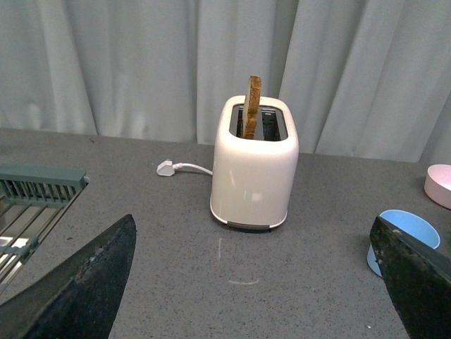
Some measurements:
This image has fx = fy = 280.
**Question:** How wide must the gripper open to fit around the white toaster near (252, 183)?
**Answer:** About 12.6 cm

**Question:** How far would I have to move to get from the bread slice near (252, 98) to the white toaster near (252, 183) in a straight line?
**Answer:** About 12.2 cm

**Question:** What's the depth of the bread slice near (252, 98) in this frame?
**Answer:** About 39.2 cm

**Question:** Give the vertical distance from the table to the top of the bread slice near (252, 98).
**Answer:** About 23.7 cm

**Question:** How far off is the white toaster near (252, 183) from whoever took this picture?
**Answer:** About 42.1 cm

